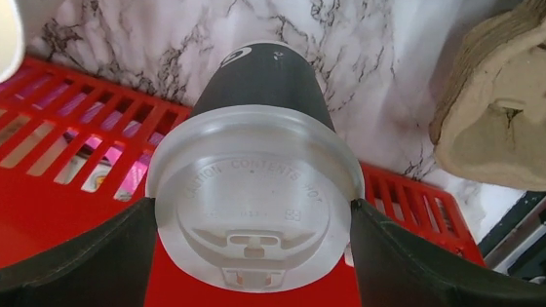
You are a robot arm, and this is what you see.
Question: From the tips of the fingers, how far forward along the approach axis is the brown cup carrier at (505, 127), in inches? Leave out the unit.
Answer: 3.3

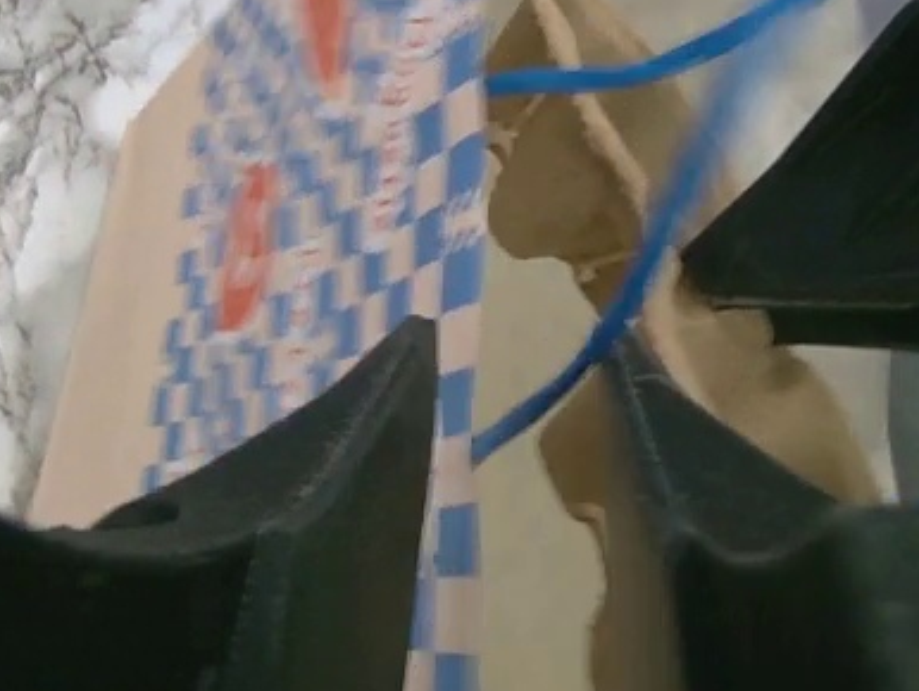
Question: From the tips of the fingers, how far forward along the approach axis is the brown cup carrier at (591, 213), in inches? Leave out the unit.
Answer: 2.4

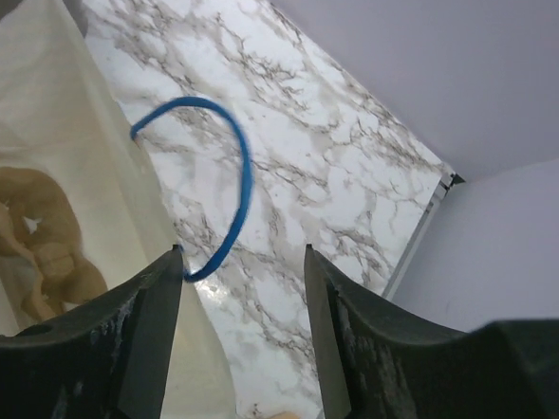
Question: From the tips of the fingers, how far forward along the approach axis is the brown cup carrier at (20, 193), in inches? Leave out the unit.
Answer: 7.8

